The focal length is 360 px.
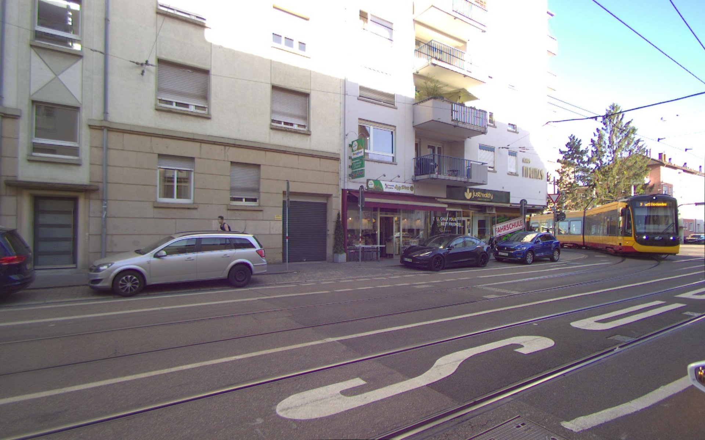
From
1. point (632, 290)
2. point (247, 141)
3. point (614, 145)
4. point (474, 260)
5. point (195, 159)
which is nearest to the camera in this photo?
point (632, 290)

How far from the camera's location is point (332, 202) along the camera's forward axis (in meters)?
16.5

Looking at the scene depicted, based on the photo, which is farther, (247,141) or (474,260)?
(474,260)

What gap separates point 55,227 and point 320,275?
8521 mm

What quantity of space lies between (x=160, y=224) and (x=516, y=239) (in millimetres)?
15877

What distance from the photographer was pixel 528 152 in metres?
25.3

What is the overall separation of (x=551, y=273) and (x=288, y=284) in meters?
8.66

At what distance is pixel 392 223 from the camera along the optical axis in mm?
19273

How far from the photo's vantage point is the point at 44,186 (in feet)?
35.9

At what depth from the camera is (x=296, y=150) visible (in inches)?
607

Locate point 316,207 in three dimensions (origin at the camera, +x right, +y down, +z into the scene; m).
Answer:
(-1.74, -0.66, 16.45)

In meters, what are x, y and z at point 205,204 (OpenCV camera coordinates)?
(-5.56, -0.65, 13.45)

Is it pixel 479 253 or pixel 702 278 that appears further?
pixel 479 253

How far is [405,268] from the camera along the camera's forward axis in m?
14.2

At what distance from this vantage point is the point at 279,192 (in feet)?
49.3

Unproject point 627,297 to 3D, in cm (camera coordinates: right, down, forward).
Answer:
(594, 157, 788)

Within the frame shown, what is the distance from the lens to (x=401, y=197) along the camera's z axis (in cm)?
1816

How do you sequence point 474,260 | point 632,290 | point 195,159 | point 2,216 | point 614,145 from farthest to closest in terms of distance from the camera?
point 614,145
point 474,260
point 195,159
point 2,216
point 632,290

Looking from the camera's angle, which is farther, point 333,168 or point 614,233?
point 614,233

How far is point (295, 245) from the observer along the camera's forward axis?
1589 cm

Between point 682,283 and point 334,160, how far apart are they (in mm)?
12727

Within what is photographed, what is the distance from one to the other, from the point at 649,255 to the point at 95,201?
2581cm

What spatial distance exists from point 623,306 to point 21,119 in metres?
16.0
